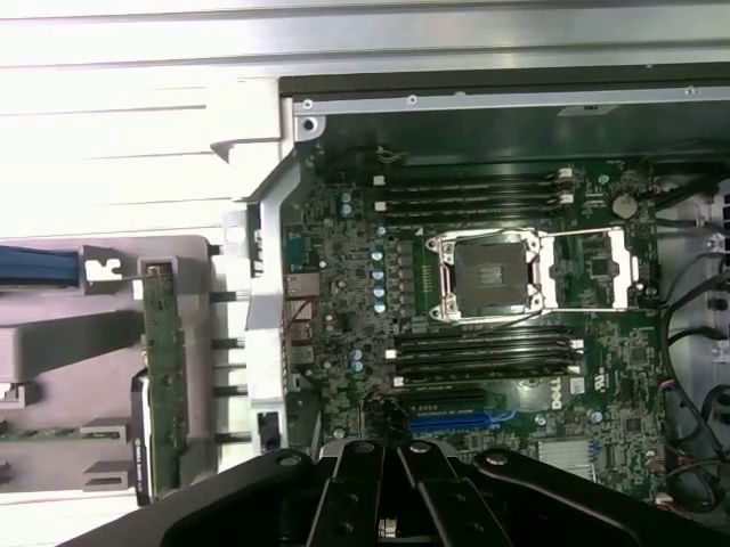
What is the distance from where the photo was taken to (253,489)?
0.297 ft

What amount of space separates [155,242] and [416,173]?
22.2cm

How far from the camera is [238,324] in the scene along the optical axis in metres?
0.378

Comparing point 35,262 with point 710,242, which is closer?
point 35,262

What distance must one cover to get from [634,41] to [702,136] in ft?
0.421

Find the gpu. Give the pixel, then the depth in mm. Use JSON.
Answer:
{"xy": [163, 376], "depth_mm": 312}

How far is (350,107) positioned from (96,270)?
16.8 centimetres

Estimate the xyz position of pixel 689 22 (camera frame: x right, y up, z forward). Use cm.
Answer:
(28.3, 22.3, 38.6)

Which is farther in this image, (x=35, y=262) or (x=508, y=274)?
(x=508, y=274)

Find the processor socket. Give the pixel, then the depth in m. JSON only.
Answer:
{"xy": [496, 275], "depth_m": 0.362}

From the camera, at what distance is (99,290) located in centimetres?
34.7

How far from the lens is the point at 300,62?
1.246ft

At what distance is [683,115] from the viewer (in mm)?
249

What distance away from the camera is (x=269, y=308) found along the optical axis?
0.219m

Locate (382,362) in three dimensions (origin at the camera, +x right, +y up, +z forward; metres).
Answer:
(0.015, -0.067, 0.360)

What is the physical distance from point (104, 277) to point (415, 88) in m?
0.198

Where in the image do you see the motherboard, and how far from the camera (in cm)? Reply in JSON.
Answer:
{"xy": [342, 295], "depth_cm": 36.1}

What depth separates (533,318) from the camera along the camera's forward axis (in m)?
0.363

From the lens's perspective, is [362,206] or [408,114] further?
[362,206]

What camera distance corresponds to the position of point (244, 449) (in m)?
0.377
